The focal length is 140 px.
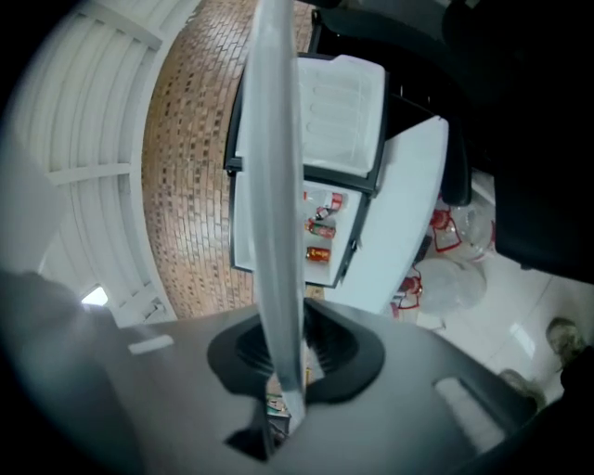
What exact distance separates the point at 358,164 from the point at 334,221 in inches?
12.88

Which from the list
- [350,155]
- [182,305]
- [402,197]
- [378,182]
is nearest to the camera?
[402,197]

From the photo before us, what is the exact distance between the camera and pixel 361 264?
16.84 inches

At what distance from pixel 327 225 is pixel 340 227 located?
7.3 centimetres

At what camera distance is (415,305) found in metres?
0.393

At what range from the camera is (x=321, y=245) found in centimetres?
66.5

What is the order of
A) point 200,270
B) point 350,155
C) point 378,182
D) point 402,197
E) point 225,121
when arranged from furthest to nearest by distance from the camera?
point 200,270, point 225,121, point 378,182, point 350,155, point 402,197

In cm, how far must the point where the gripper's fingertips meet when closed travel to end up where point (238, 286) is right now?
113.0

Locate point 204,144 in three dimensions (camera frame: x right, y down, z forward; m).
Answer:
(-0.597, -0.567, 0.685)

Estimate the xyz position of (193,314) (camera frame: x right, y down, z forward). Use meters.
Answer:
(-1.297, 0.983, 1.321)

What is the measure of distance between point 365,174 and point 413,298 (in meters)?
0.492

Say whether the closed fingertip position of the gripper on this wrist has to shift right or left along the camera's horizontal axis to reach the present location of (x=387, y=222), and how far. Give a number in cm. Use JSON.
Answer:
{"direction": "right", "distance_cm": 23.1}

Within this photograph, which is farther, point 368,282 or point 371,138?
point 368,282

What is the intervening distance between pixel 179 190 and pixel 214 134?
47.3 cm

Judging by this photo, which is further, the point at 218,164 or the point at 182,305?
the point at 182,305

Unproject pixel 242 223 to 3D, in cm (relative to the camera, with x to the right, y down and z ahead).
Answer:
(-22.2, -4.4, 51.8)

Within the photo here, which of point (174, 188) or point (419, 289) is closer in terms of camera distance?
point (419, 289)

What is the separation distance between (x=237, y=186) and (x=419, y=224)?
1.657 feet

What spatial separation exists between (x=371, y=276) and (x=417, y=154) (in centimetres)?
31.8

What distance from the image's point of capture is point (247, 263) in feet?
1.843

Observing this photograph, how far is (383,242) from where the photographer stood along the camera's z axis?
325 mm

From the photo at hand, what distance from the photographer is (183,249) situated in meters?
0.973

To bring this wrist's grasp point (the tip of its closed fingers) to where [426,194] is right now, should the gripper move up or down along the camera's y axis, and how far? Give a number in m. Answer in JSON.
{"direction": "up", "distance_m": 0.126}

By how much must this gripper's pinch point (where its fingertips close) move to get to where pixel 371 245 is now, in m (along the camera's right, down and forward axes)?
(0.218, -0.021, 0.277)

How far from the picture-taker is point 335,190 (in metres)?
0.453

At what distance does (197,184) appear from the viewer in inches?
30.66

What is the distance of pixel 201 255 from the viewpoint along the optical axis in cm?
97.6
